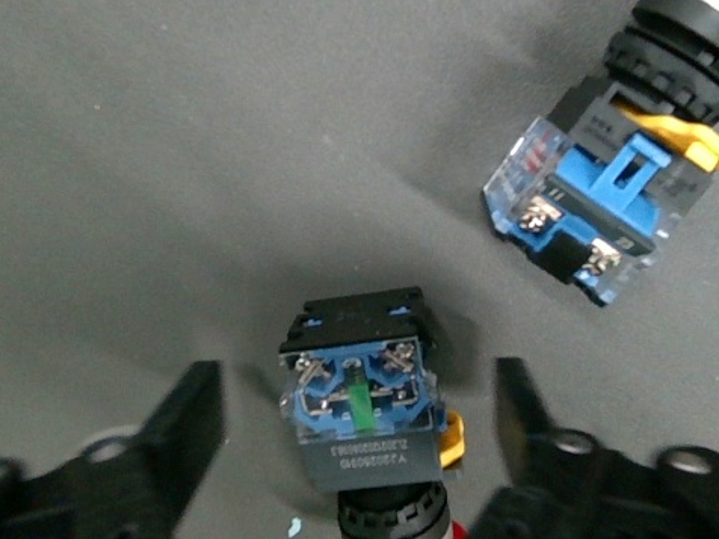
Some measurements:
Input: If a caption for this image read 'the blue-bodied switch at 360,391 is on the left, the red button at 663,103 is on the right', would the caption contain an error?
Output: no
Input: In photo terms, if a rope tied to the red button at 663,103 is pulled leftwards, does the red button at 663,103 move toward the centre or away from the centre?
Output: toward the centre
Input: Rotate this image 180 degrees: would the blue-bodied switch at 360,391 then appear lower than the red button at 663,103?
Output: no
